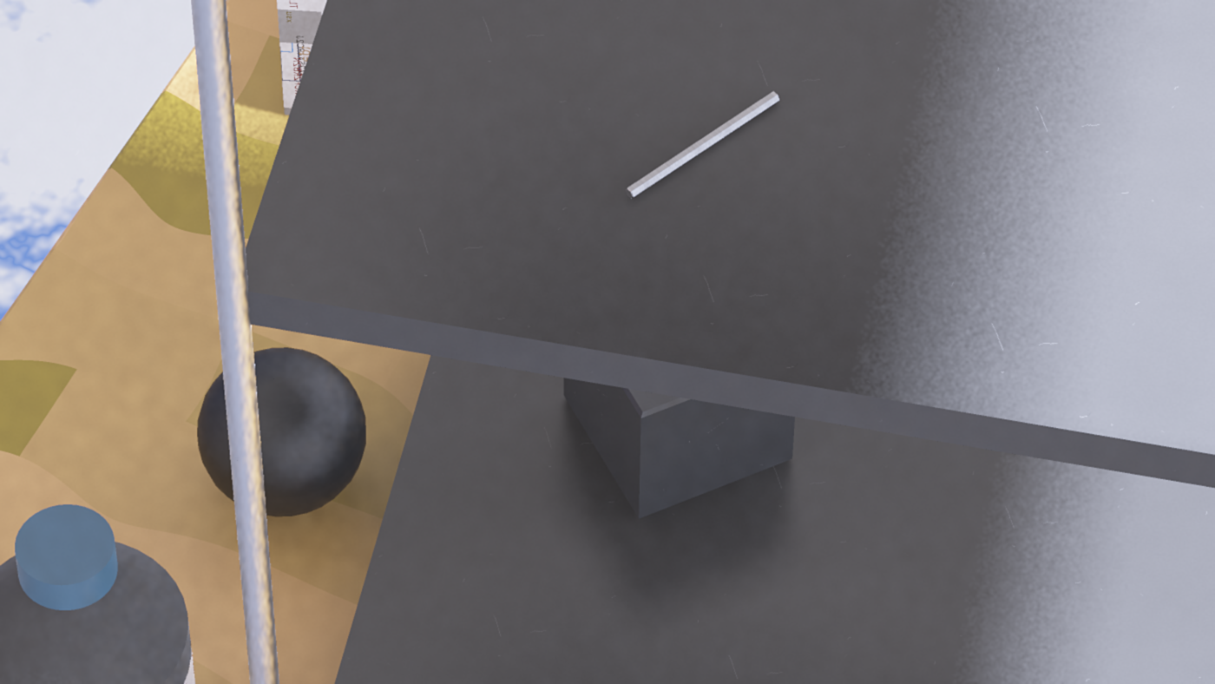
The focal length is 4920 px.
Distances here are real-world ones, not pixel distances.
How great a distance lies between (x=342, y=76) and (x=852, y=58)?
14.3 cm

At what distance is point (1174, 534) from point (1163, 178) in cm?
30.9

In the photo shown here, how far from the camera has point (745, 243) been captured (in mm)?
1340

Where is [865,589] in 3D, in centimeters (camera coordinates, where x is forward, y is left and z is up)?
(162.8, -8.5, -8.2)

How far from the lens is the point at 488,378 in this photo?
1.68m

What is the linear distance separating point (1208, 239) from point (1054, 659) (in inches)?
11.81

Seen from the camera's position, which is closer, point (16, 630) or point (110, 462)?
point (16, 630)

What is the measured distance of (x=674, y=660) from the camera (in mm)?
1610

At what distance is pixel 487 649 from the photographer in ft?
5.29

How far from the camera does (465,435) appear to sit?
1667mm

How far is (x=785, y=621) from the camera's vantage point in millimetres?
1620

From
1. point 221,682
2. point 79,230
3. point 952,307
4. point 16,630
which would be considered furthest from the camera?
point 79,230

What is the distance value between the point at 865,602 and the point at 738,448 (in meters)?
0.07

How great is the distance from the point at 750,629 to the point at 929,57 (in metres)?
0.30

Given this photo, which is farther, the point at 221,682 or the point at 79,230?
the point at 79,230

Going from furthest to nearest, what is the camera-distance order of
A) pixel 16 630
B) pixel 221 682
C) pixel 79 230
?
pixel 79 230, pixel 221 682, pixel 16 630

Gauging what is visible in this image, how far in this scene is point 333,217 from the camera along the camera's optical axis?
1345mm

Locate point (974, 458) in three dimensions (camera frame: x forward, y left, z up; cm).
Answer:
(166.2, -12.4, -3.9)

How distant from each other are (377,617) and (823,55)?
12.69 inches

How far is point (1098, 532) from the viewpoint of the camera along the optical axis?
64.70 inches

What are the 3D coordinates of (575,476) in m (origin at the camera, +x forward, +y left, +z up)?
(1.656, 0.011, -0.045)

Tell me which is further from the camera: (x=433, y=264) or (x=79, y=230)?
(x=79, y=230)

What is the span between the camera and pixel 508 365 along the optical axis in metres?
1.33
